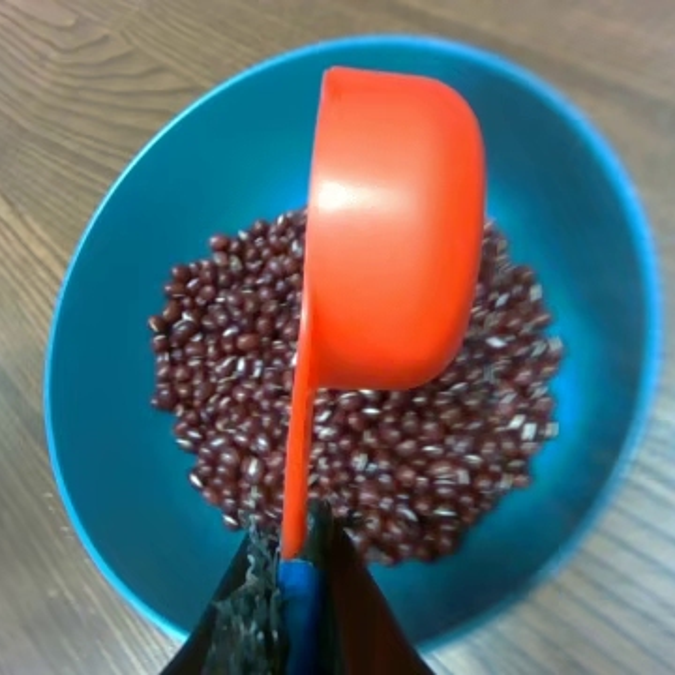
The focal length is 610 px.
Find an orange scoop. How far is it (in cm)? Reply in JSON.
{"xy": [396, 212], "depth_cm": 9.6}
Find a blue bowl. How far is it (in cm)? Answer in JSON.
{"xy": [216, 175], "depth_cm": 21.1}
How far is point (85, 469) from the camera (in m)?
0.177
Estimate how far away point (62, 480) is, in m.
0.169
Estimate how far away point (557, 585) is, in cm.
20.7
